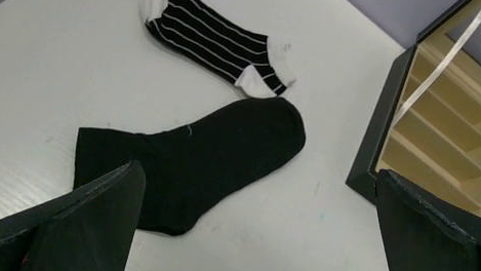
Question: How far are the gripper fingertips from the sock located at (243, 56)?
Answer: 34.5 cm

